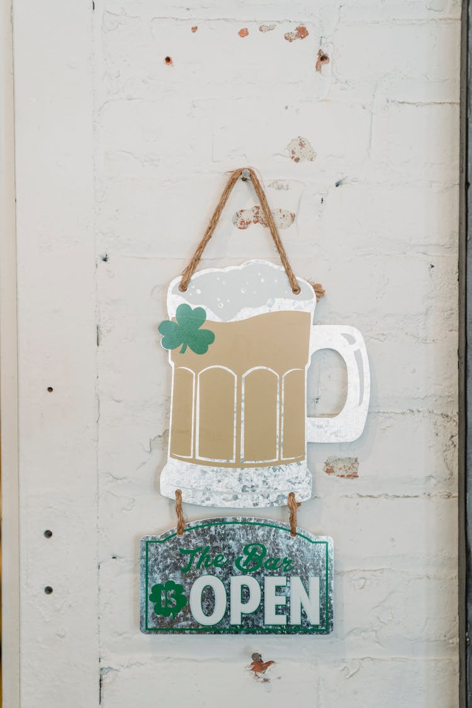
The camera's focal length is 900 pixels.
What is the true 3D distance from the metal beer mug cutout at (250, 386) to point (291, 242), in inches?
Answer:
About 5.6 in, straight-line.
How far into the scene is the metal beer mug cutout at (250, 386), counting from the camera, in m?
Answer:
I'd say 0.857 m.
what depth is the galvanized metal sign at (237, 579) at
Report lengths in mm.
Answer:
About 857 mm from the camera.
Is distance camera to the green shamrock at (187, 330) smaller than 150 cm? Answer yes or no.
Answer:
Yes
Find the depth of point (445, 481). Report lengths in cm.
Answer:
Close to 86.6 cm.
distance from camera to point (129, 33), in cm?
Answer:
Point (129, 33) sits about 85.6 cm away.
